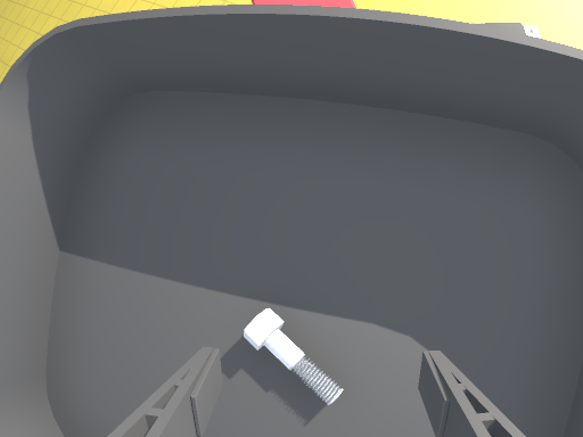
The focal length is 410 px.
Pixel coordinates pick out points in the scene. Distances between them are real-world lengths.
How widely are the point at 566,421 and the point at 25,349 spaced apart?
285 mm

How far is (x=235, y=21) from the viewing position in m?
0.134

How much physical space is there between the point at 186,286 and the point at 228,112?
90 mm

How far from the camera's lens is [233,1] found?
0.718ft

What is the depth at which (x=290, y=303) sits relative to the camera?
0.601ft

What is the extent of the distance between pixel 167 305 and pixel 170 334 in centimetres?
1.4

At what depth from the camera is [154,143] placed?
0.211 meters

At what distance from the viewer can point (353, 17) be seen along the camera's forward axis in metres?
0.120

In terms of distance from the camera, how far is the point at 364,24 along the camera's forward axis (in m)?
0.122

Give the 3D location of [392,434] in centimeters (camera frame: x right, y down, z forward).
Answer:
(4.4, 9.7, 16.4)

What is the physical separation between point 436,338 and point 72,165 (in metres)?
0.216

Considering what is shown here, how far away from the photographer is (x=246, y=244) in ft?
0.629

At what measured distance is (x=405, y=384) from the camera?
16.6 cm

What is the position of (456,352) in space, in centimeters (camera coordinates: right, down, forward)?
(7.2, 5.9, 16.4)
